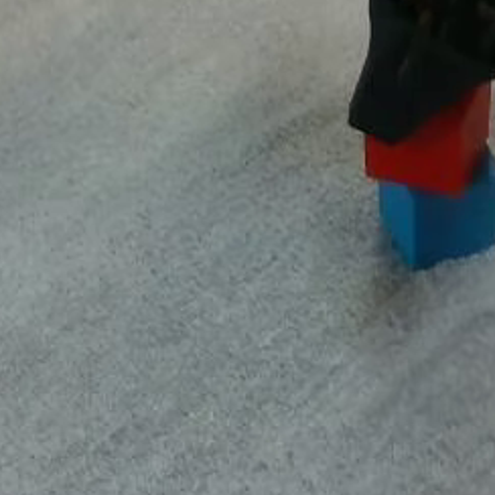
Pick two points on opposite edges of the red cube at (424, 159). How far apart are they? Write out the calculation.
Real span ≈ 4.1 cm
Edges: (377, 181), (488, 131)
Span in pixels = √((488 - 377)² + (181 - 131)²) = 122 px
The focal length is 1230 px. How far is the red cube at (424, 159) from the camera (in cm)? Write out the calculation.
Depth = focal length · real span / span in pixels = 1230 · 4.1 / 122 = 41.3 cm
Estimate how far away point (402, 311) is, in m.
0.45
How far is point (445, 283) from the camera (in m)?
0.45
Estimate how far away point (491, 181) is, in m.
0.43
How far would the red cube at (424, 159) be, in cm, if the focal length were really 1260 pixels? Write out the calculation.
Depth = focal length · real span / span in pixels = 1260 · 4.1 / 122 = 42.3 cm
